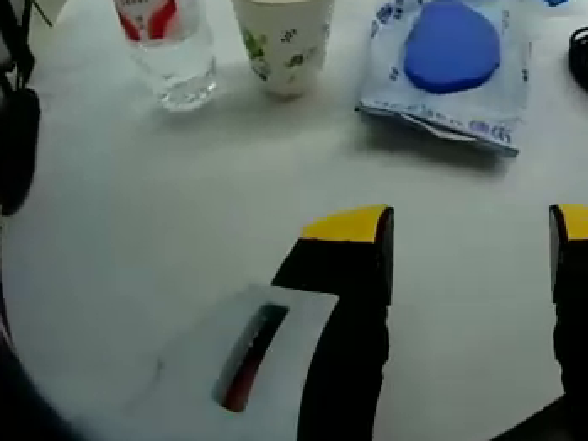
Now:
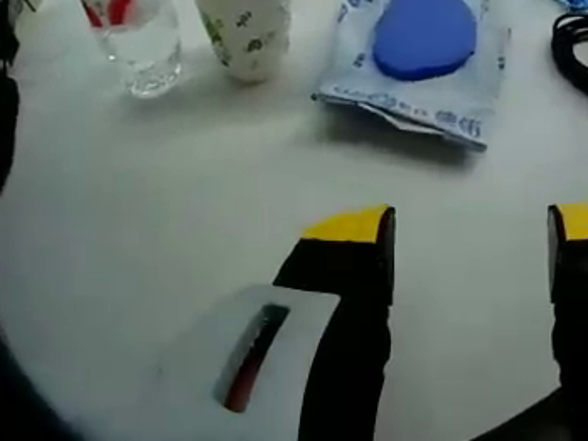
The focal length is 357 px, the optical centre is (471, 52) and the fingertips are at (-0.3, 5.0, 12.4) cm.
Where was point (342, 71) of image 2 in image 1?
[379, 84]
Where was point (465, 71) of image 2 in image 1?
[492, 83]
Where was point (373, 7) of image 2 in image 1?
[401, 24]
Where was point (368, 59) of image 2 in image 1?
[401, 73]
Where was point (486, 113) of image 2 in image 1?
[514, 122]
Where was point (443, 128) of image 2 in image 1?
[478, 136]
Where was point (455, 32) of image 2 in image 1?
[481, 47]
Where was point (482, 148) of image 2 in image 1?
[514, 154]
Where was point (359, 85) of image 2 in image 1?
[396, 97]
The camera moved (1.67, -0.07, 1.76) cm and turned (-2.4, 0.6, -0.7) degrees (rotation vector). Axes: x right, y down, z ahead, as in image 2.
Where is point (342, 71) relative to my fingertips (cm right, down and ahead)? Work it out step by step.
Match in image 1: (379, 84)
Lens distortion: too large to triangulate
Depth ≈ 21.2 cm
Right of the camera ≈ -8.0 cm
Down from the camera ≈ 1.2 cm
From the fingertips = (right, down, depth) − fingertips = (-8.0, 1.2, 21.2) − (-0.3, 5.0, 12.4) = (-7.7, -3.8, 8.8) cm
Would the fingertips close on that exact spot? no
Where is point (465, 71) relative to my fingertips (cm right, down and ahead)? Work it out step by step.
Match in image 1: (492, 83)
Lens distortion: small
With the camera's turn undone = (492, 83) rotated by (2.4, -0.6, 0.7) degrees = (488, 68)
Shift in x = 488 − 465 = 23 px
Pixels from centre = 488 − 471 = 17 px
Depth = (focal length × move right − pixels from centre × move ahead) / shift = (357 × 1.67 − 17 × 1.76) / 23 = (596.19 − 29.92) / 23 = 566.27 / 23 = 24.6 cm
Right of the camera = (x − centre x) × depth / focal length = (465 − 471) × 24.6 / 357 = -0.4 cm
Down from the camera = (y − centre y) × depth / focal length = (71 − 52) × 24.6 / 357 = 1.3 cm
From the fingertips = (right, down, depth) − fingertips = (-0.4, 1.3, 24.6) − (-0.3, 5.0, 12.4) = (-0.1, -3.7, 12.2) cm
Would the fingertips close on that exact spot? no
